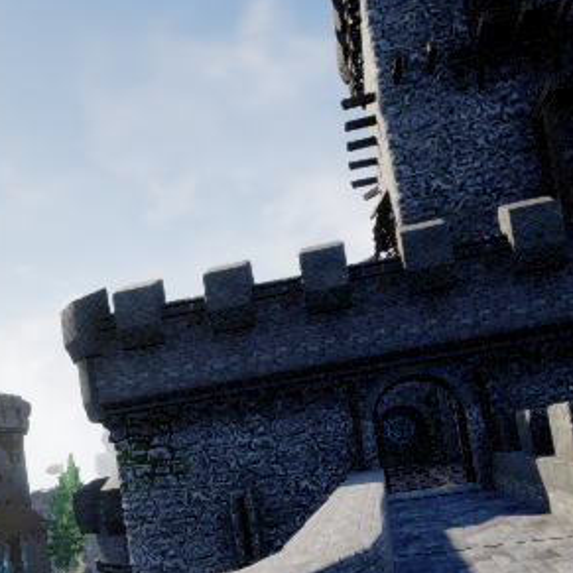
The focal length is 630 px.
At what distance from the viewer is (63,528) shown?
60.9 m

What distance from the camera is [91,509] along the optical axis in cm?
2511

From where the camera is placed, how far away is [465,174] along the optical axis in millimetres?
25072

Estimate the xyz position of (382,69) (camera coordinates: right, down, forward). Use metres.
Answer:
(3.57, -7.81, 26.56)

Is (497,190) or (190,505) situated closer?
(190,505)

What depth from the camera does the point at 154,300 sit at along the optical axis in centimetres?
1984

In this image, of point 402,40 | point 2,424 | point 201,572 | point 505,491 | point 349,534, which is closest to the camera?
point 349,534

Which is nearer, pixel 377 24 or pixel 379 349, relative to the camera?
pixel 379 349

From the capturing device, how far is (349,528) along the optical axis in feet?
20.4

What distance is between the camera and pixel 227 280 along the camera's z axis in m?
19.6

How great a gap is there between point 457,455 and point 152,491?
21.4 metres

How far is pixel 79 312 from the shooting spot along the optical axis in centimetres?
2021

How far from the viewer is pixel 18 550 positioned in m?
57.6

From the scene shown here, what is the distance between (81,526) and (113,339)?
33.4ft

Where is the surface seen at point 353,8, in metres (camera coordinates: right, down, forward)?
(2.64, -10.97, 29.36)

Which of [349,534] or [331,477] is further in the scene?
[331,477]

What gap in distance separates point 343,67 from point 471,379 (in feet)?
77.8

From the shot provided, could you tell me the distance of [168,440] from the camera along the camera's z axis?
64.6 ft

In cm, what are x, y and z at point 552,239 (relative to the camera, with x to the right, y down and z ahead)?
(729, -106, 1845)

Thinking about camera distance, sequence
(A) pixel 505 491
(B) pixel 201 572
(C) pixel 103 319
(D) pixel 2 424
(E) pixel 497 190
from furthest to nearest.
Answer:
(D) pixel 2 424 > (E) pixel 497 190 > (C) pixel 103 319 > (B) pixel 201 572 > (A) pixel 505 491

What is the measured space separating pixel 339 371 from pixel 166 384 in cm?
548

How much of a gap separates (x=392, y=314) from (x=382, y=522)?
42.3 ft

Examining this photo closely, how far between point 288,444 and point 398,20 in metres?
17.1
